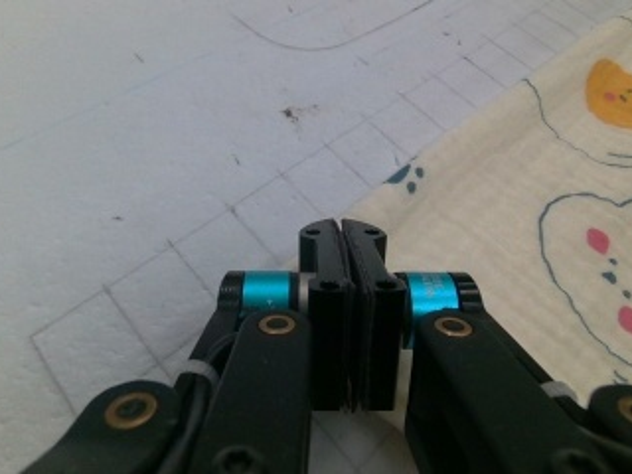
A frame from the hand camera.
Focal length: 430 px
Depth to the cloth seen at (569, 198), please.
14.7 cm
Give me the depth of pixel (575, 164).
15.5 cm
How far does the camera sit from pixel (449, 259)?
12.0 cm
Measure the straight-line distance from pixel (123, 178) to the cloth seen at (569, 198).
14.3 cm
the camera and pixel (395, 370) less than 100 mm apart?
Yes
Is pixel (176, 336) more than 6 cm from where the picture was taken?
Yes
